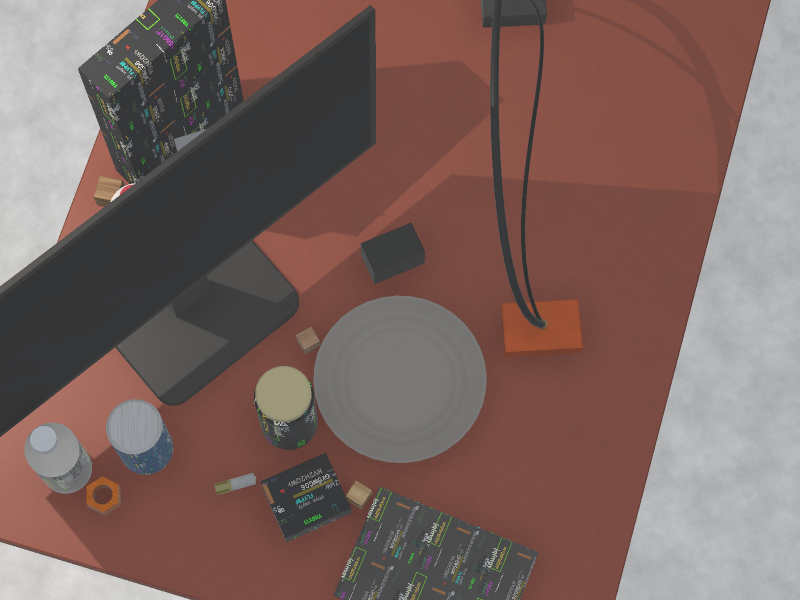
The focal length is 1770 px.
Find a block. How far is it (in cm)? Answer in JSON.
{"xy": [392, 253], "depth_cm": 221.6}
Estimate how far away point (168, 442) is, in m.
2.13
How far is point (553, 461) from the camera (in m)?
2.19
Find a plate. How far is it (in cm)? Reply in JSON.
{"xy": [400, 379], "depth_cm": 221.2}
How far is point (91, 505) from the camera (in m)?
2.14
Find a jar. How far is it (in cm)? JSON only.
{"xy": [286, 407], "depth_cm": 204.9}
